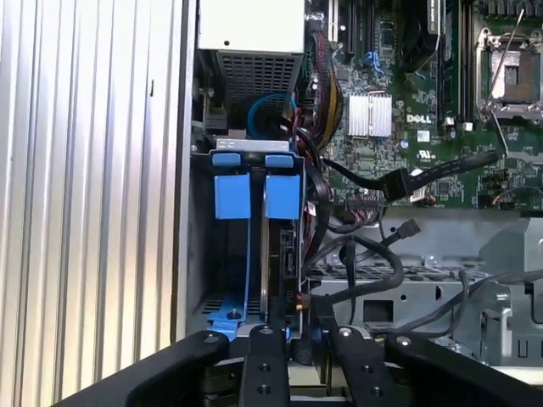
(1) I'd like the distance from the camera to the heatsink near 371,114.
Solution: approx. 336 millimeters
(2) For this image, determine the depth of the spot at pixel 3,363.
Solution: approx. 342 millimeters
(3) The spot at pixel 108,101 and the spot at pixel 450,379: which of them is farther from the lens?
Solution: the spot at pixel 108,101
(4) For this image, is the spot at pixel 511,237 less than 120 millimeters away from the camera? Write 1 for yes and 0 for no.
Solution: 0
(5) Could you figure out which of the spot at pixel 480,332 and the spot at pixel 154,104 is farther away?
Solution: the spot at pixel 154,104
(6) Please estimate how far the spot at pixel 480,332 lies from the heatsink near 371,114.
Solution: approx. 214 millimeters
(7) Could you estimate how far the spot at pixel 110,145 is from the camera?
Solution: approx. 355 millimeters
